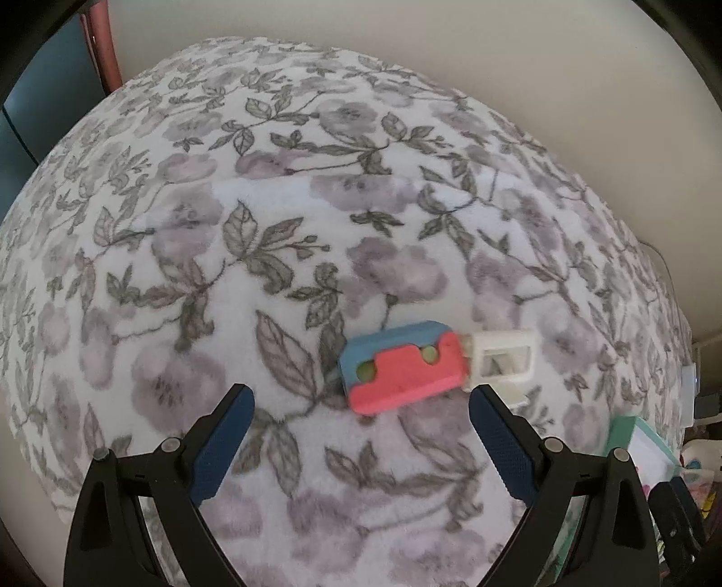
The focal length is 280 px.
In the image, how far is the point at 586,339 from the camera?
0.18m

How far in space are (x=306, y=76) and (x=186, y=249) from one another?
0.28 m

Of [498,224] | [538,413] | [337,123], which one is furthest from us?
[337,123]

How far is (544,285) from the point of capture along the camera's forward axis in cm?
19.4

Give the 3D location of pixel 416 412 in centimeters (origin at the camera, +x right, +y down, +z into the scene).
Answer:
(3.4, 6.2, 15.8)

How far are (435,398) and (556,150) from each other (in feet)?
1.35

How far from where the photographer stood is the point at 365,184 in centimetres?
18.7

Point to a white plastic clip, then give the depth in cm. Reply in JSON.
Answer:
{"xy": [503, 359], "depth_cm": 14.9}

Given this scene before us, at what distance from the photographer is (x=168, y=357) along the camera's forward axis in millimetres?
144

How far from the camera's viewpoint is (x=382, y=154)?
0.718 feet

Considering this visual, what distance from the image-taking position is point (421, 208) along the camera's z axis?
202 mm

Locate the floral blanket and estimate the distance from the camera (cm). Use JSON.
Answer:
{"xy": [226, 226], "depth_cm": 17.5}

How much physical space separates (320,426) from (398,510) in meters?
0.07

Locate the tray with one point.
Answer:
[645,445]

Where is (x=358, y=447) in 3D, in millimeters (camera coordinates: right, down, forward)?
(0, 79, 147)

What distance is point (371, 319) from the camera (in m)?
0.17

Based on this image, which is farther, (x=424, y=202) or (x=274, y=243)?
(x=424, y=202)

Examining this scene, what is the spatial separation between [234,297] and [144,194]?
14.9cm

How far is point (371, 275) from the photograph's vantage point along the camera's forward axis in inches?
7.11

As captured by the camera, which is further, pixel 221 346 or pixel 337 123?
pixel 337 123
